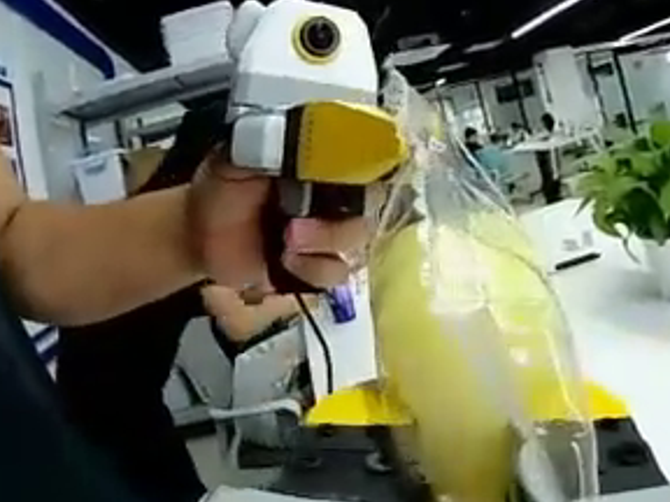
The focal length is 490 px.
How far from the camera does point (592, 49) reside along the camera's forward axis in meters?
4.534

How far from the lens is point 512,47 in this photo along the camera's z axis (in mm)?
5083

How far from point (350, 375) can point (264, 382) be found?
52.6 centimetres

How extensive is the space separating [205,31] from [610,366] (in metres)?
2.418

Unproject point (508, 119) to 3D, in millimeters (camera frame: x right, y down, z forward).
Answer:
(1972, -1503, 5224)

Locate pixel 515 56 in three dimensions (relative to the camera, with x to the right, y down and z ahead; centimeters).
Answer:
(205.5, -226.1, 510.1)

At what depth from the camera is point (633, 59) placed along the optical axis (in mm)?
4316

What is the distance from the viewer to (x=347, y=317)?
4.177 ft

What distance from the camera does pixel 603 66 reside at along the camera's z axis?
178.13 inches

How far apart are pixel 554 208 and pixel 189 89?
1.966m

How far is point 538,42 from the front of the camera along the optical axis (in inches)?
198.00

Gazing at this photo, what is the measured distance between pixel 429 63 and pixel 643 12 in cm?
264.7

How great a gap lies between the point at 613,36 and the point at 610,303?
17.385 ft

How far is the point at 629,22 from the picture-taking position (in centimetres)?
440.2

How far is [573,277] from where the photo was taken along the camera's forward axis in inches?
39.79

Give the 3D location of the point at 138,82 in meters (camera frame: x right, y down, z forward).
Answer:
(-1.012, -0.757, 2.193)

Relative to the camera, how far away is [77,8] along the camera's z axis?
2.773 meters

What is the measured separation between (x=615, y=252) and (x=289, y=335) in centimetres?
100.9
